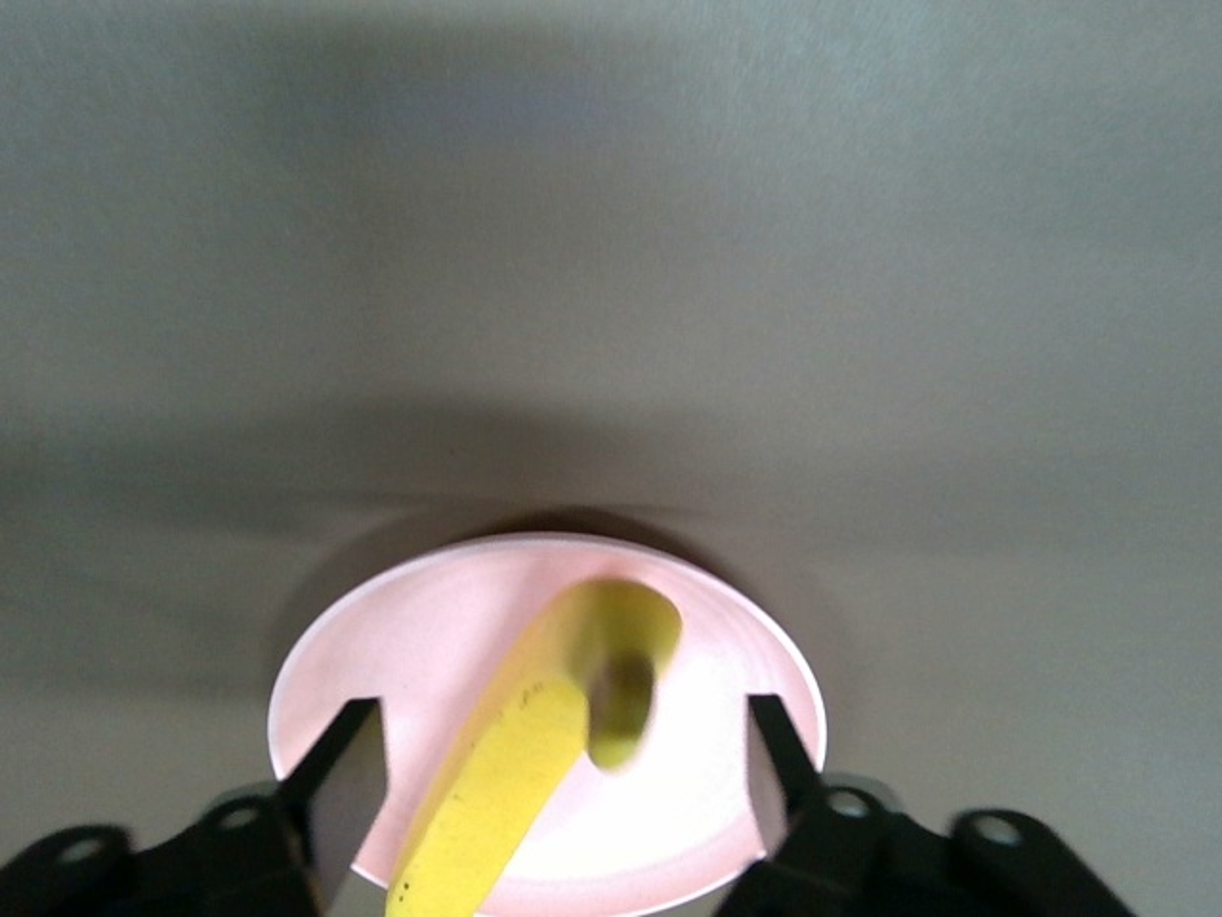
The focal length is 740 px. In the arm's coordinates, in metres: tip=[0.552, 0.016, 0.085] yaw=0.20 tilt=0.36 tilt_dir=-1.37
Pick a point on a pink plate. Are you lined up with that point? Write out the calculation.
Pink plate: at (382, 648)
Going straight down, the gripper lands at: (578, 540)
Error right in the image ≈ -0.069 m
Error up in the image ≈ -0.045 m
Image right, in the arm's axes = (cos(yaw), sin(yaw)) = (cos(0.20), sin(0.20)) = (0.980, 0.199)
Image up, in the arm's axes = (-sin(yaw), cos(yaw)) = (-0.199, 0.980)
Move = error right × image right + error up × image up = -0.069 × (0.980, 0.199) + (-0.045) × (-0.199, 0.980) = (-0.059, -0.058) m
Goal = tip + move = (0.552, 0.016) + (-0.059, -0.058) = (0.493, -0.042) m
Length of the move = √((-0.059)² + (-0.058)²) = 0.083 m
Lined up (within 0.02 m)? 0.083 ≥ 0.02, so no
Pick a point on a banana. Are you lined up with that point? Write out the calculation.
Banana: at (518, 765)
Going straight down, the gripper lands at: (578, 540)
Error right in the image ≈ -0.019 m
Error up in the image ≈ -0.057 m
Image right, in the arm's axes = (cos(yaw), sin(yaw)) = (cos(0.20), sin(0.20)) = (0.980, 0.199)
Image up, in the arm's axes = (-sin(yaw), cos(yaw)) = (-0.199, 0.980)
Move = error right × image right + error up × image up = -0.019 × (0.980, 0.199) + (-0.057) × (-0.199, 0.980) = (-0.007, -0.060) m
Goal = tip + move = (0.552, 0.016) + (-0.007, -0.060) = (0.545, -0.044) m
Length of the move = √((-0.007)² + (-0.060)²) = 0.060 m
Lined up (within 0.02 m)? 0.060 ≥ 0.02, so no
